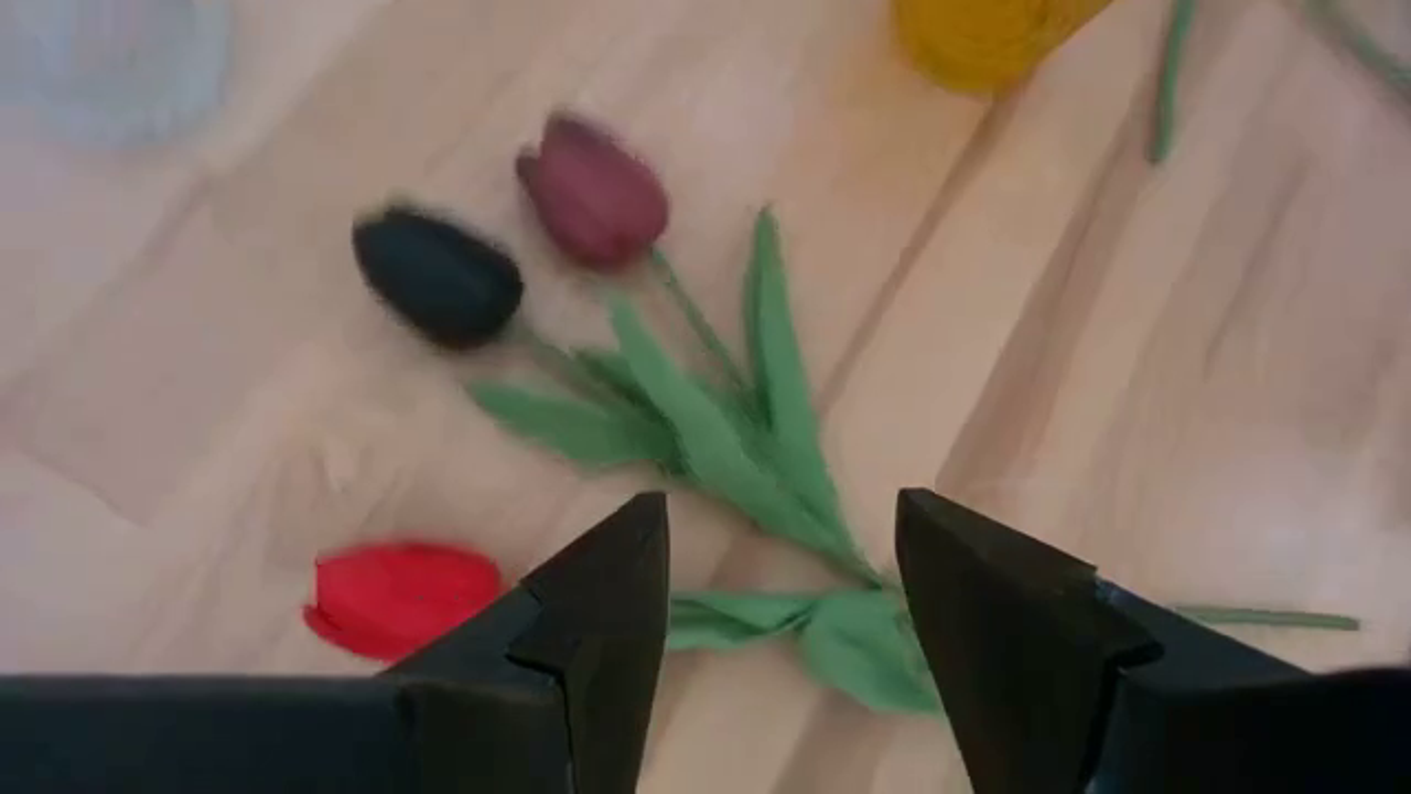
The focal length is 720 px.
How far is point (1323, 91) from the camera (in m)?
0.30
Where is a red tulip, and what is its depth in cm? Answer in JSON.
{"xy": [404, 592], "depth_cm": 18.3}
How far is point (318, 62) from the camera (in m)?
0.23
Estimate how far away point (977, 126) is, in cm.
26.9
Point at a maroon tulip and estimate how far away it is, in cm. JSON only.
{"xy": [596, 190], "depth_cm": 21.1}
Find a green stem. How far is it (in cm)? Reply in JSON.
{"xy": [664, 267], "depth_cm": 23.6}
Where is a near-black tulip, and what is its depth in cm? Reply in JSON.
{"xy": [444, 274], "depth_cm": 19.3}
